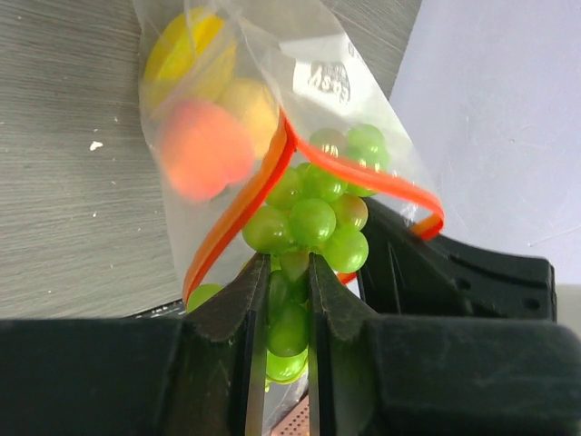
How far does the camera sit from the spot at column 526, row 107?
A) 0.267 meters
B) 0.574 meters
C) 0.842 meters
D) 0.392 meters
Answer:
B
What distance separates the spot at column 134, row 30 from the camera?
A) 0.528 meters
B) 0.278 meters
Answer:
B
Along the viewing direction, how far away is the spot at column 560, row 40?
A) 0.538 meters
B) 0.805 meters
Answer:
A
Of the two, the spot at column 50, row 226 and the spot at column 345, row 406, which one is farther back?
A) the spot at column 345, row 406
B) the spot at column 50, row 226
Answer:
B
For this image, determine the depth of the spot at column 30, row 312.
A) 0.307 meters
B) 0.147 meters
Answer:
A
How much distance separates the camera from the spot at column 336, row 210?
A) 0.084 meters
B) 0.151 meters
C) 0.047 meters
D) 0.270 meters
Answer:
B
